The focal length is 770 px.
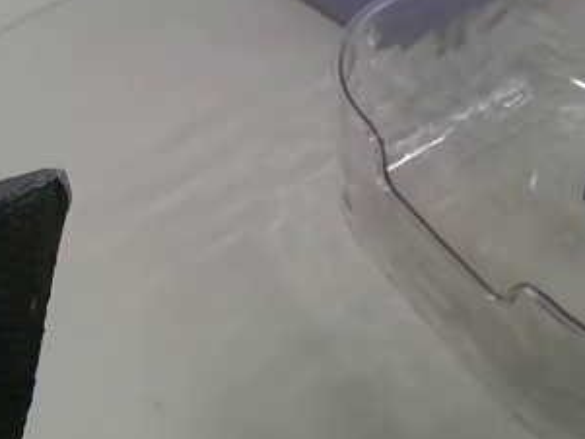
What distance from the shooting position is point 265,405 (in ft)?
0.786

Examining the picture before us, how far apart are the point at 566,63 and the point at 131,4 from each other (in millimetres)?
203

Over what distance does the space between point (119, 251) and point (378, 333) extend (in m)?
0.095

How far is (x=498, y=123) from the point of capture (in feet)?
1.020

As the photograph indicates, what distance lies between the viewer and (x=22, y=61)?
1.115 ft

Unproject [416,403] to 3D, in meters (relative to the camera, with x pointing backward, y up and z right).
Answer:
(-0.240, -0.055, 0.037)

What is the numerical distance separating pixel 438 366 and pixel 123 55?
0.195m

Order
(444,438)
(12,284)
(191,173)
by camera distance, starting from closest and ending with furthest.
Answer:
(12,284) < (444,438) < (191,173)

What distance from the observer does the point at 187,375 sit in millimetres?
245

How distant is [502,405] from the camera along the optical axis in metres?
0.238

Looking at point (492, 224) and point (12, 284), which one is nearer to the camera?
point (12, 284)

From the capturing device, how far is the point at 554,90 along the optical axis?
1.049 feet

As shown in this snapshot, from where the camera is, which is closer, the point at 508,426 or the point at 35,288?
the point at 35,288

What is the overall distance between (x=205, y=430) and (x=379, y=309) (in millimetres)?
69

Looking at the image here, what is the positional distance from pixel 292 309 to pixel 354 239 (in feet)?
0.119

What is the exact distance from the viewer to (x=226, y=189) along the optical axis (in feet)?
0.952

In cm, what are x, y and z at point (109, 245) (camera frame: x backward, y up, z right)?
(-27.6, -0.9, -6.6)

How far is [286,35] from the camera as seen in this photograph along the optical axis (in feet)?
1.127

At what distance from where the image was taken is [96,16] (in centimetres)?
35.8

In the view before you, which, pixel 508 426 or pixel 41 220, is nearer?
pixel 41 220

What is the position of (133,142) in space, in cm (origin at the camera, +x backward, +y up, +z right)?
(-30.7, 3.1, -6.5)

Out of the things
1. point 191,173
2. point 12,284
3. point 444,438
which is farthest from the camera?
point 191,173
